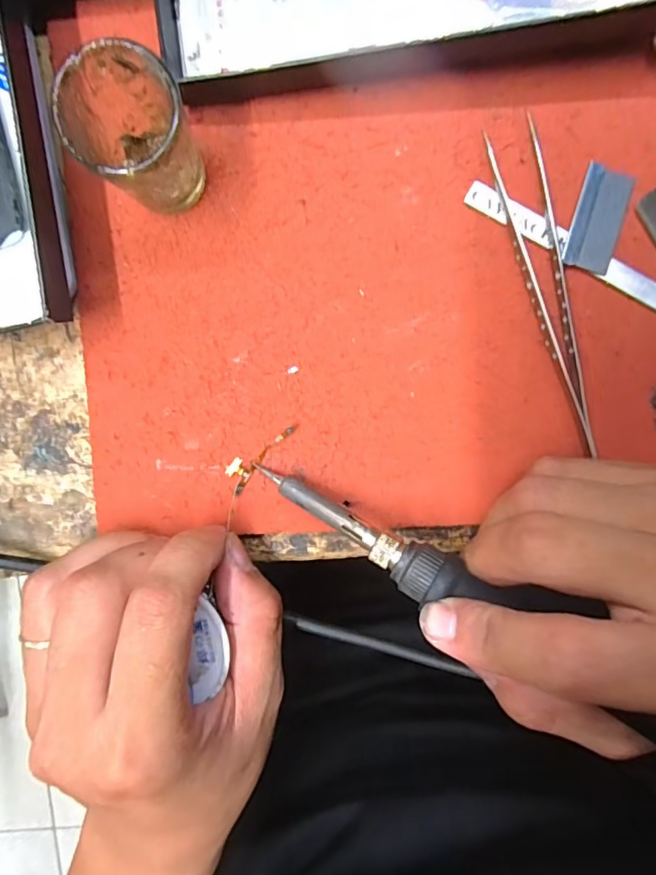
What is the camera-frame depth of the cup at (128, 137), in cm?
16.6
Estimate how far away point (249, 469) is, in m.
0.20
